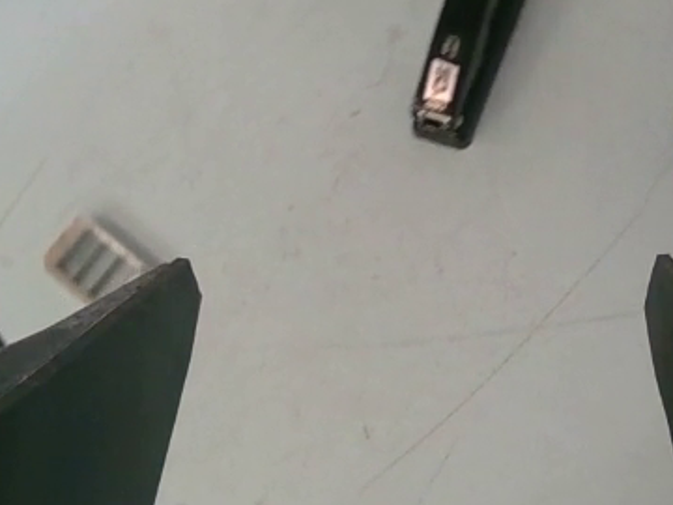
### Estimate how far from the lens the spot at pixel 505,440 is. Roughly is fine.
Looks like 37 cm.

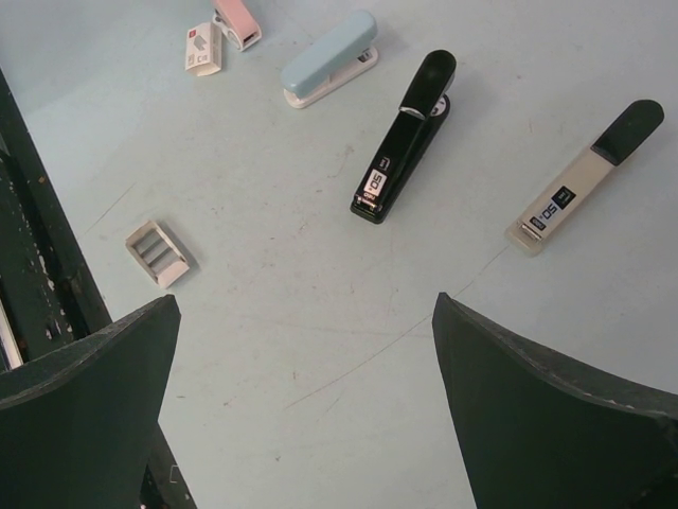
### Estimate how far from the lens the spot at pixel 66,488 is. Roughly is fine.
Looks like 8 cm.

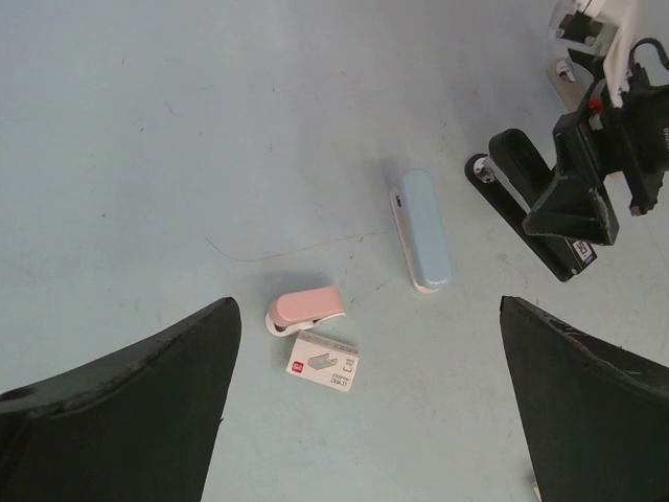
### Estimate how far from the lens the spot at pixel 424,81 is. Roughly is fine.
Looks like 48 cm.

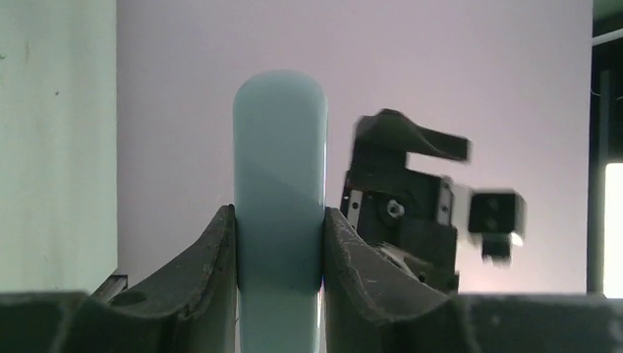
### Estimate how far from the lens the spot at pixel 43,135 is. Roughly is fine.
Looks like 38 cm.

